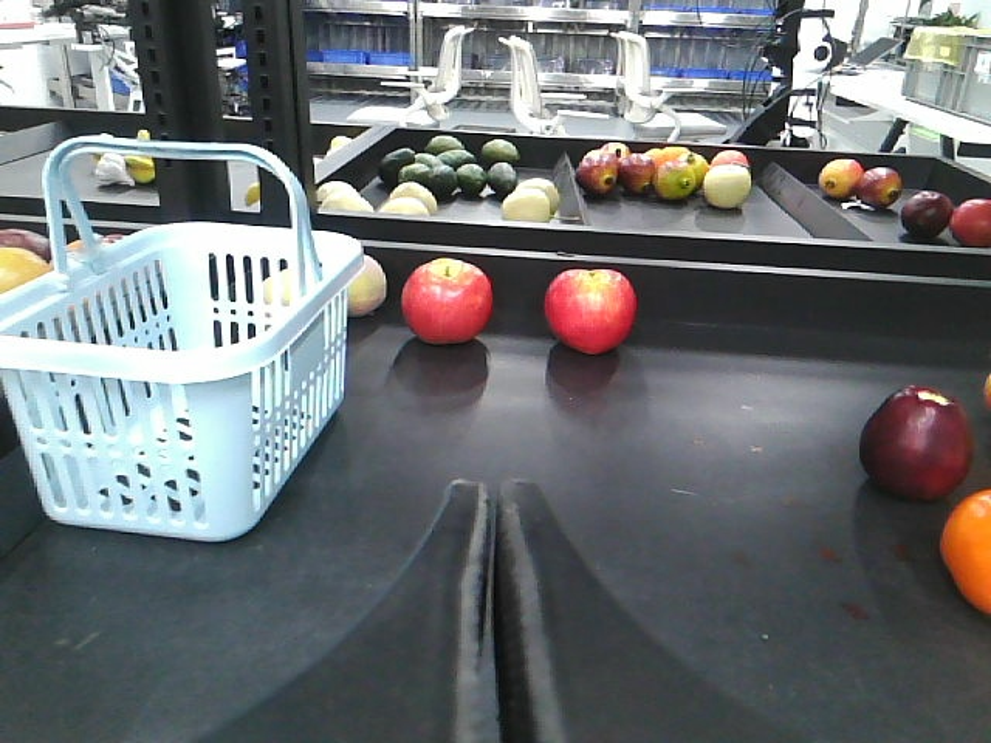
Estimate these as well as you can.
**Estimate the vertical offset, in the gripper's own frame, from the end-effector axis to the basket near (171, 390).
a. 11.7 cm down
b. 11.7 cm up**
a

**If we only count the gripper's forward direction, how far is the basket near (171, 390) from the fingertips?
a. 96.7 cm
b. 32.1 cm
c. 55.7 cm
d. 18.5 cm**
b

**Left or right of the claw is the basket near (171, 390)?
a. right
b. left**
b

